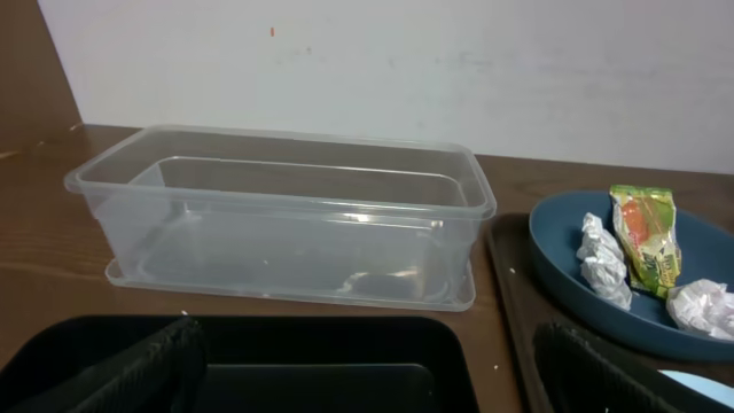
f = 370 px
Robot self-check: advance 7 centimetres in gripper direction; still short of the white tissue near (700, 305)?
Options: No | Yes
Yes
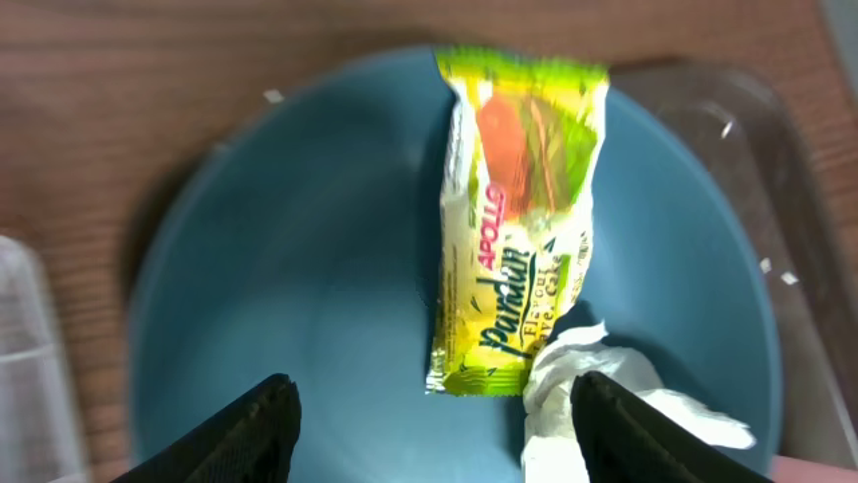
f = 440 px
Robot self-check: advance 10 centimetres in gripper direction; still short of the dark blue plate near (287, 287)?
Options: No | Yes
No
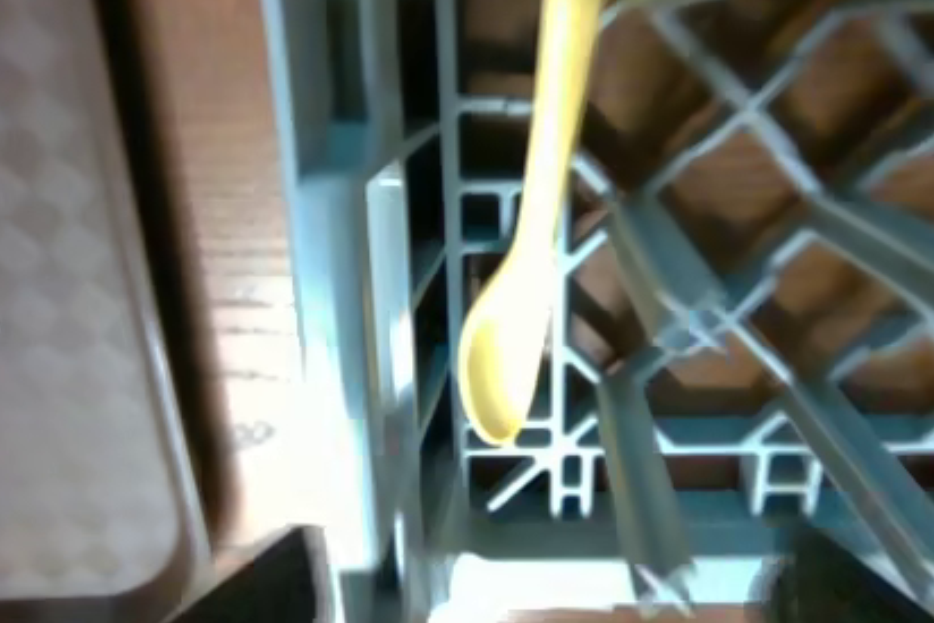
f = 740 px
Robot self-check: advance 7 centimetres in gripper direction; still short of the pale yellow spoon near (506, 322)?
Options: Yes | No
Yes
